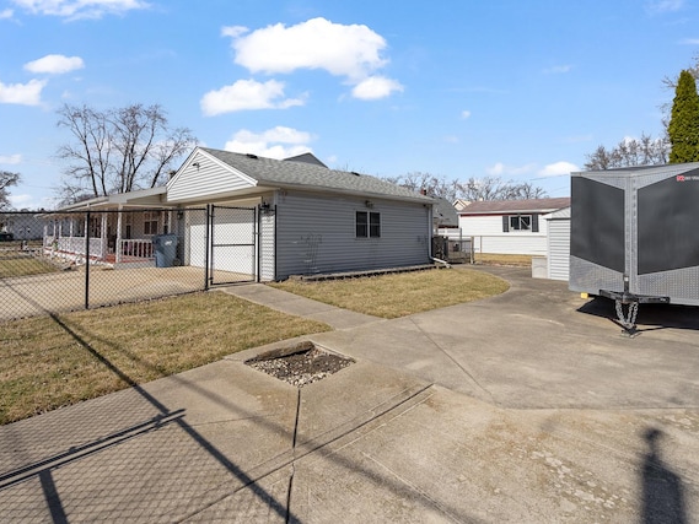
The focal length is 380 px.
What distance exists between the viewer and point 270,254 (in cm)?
1125

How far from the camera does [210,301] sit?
320 inches

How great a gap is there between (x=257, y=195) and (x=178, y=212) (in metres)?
6.01

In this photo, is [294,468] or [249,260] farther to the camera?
[249,260]

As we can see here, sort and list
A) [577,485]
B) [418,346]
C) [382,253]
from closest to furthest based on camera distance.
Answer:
[577,485] → [418,346] → [382,253]

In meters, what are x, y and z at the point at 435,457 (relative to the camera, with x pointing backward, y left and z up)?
(-2.68, -0.60, -1.37)

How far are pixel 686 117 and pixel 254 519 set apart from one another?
57.5 ft

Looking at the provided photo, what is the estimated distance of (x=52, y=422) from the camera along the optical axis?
3213 mm

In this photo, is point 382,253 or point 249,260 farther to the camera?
point 382,253

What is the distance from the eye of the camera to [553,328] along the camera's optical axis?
255 inches

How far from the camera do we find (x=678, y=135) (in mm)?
13337

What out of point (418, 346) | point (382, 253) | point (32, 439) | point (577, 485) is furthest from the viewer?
point (382, 253)

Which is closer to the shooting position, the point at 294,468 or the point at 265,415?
the point at 294,468

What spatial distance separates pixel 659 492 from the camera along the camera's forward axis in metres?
2.31

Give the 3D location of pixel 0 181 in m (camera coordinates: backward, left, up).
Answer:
(-50.33, 46.82, 10.88)

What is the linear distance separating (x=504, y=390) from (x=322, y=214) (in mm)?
9592

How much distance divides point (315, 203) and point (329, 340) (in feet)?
24.8

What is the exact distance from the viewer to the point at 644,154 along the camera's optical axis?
1711 inches

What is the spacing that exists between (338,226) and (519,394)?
9.96m

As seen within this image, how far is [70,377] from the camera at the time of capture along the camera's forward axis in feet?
13.5

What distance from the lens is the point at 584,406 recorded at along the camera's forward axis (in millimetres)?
3476

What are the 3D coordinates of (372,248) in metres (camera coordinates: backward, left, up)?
(-14.54, -0.89, 0.52)

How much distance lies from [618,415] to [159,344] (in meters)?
5.37
